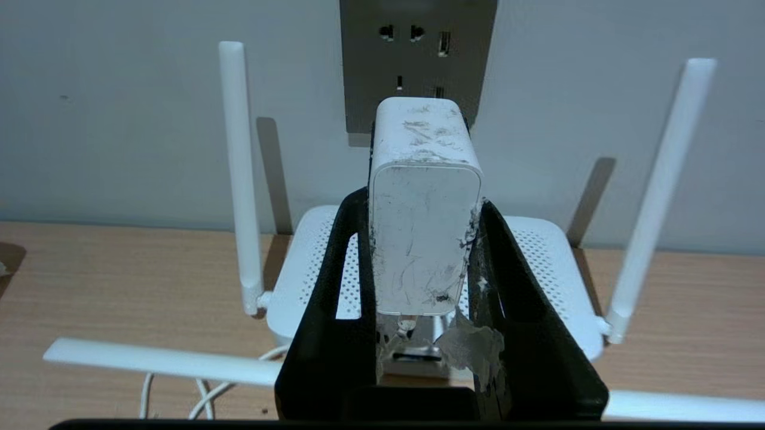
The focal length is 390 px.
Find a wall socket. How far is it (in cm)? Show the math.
Pixel: (419, 54)
Opposite edges: (342, 73), (484, 73)
Size in pixels = 484 - 342 = 142 px
Physical size ≈ 8.9 cm
Distance from the camera = focal length × physical size / size in pixels = 390 × 8.9 / 142 = 24.4 cm
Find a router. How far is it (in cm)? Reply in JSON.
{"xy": [538, 251], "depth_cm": 28.4}
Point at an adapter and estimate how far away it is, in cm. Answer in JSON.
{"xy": [421, 215], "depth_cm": 10.4}
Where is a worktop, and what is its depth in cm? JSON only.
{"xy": [120, 269], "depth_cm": 32.4}
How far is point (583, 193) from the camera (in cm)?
32.5
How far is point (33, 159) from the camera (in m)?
0.33
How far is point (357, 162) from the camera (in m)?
0.30
